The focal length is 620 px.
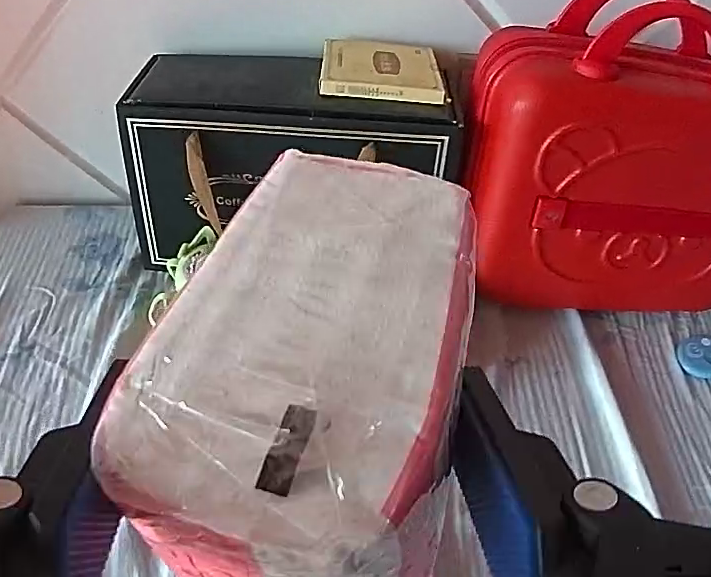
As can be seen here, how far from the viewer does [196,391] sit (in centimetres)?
9.5

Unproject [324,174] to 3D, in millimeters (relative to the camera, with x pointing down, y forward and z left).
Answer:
(-25, 134, 7)

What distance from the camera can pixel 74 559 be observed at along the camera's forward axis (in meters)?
0.072

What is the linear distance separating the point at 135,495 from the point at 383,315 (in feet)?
0.166

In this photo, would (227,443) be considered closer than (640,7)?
Yes

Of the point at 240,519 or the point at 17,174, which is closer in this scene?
the point at 240,519

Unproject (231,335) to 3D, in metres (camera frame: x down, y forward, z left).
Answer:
(0.008, 0.103, 0.021)

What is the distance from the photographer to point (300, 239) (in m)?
0.119

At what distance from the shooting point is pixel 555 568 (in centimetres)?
7.2

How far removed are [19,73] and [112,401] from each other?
1.947 ft

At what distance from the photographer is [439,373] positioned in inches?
3.89

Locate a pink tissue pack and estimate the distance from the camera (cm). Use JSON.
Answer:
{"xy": [304, 382], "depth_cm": 9.6}

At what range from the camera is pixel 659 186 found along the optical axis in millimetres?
457

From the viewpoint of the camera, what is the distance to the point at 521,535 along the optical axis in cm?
7.9

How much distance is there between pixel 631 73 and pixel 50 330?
21.48 inches

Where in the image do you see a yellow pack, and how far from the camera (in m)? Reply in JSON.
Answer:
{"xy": [379, 69], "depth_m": 0.491}

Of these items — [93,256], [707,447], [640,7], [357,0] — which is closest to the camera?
[640,7]

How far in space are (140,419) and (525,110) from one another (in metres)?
0.402

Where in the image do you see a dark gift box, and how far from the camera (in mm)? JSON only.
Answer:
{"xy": [284, 132], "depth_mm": 465}

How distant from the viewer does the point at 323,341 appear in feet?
0.335
